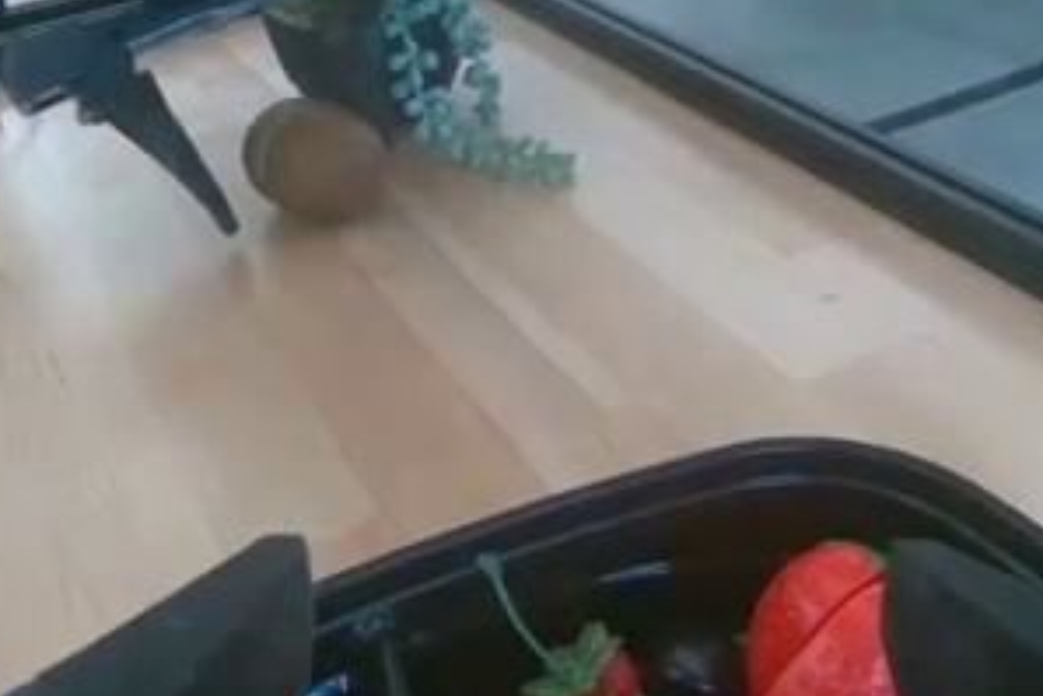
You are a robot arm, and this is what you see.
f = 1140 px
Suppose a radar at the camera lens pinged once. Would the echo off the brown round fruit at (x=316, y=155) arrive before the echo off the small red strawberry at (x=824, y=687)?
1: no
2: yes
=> 1
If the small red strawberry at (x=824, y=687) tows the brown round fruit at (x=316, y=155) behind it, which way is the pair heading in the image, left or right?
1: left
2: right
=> 2
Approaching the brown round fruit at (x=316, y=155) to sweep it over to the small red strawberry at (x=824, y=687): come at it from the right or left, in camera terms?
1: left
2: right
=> 1
